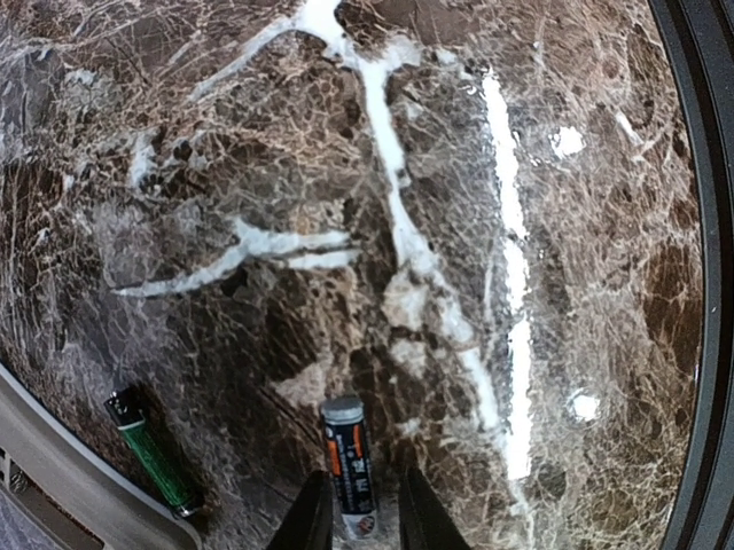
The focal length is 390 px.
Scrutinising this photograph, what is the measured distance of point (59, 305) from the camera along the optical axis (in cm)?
10.4

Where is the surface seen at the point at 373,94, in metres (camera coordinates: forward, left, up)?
(0.094, -0.004, 0.047)

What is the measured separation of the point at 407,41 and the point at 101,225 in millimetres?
103

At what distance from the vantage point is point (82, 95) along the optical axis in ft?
0.327

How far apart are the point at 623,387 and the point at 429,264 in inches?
2.76

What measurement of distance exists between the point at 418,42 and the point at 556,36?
0.139ft

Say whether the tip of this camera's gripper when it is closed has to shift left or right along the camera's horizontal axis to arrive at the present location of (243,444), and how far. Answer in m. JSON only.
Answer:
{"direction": "left", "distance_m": 0.035}

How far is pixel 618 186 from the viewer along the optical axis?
91 mm

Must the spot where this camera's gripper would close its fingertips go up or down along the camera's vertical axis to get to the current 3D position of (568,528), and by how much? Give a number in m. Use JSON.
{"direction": "down", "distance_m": 0.029}

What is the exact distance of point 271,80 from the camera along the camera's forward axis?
0.314 ft

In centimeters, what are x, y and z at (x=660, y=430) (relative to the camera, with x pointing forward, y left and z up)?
(9.4, -9.8, -5.0)

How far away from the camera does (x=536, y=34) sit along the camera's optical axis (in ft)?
0.295

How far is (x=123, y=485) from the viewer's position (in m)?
0.098

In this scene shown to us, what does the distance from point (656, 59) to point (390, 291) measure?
0.377 ft

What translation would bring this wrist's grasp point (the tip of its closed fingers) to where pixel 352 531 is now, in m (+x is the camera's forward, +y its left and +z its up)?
(0.000, 0.004, -0.016)

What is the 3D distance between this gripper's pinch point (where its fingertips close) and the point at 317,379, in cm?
3.1

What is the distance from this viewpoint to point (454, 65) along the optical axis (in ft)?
0.303

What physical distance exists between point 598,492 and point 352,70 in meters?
0.146

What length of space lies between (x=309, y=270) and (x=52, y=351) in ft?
0.318

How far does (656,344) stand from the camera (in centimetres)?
9.3

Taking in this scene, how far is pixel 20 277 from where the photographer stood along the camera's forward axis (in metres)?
0.105

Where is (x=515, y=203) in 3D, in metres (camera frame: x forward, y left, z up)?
(0.094, -0.040, 0.019)
